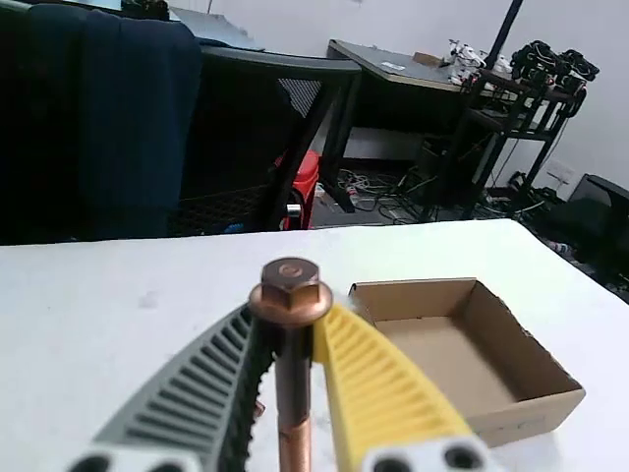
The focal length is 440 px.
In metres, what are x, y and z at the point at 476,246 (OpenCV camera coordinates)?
(0.231, 0.014, 0.640)

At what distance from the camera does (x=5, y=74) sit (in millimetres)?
451

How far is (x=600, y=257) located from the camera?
5.521 feet

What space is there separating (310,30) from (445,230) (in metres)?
1.65

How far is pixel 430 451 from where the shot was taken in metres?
0.07

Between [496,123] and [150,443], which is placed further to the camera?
[496,123]

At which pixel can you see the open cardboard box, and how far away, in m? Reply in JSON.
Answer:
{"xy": [462, 345], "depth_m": 0.439}

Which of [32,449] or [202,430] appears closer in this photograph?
[202,430]

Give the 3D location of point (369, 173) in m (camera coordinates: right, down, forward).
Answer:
(0.315, -0.374, 2.622)

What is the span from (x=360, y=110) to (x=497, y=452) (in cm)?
206.2

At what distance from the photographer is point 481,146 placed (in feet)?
7.61

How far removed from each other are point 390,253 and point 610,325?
0.28 meters

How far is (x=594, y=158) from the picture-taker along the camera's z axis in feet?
7.86

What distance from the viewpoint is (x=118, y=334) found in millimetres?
363

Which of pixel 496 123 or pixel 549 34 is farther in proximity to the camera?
pixel 549 34

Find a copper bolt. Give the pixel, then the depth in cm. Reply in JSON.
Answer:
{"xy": [290, 370], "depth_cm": 11.9}

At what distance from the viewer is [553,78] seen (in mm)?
1946

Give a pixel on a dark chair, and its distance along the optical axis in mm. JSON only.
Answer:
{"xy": [236, 133], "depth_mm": 639}

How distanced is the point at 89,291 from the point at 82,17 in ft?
0.86

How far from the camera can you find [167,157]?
48.6 cm
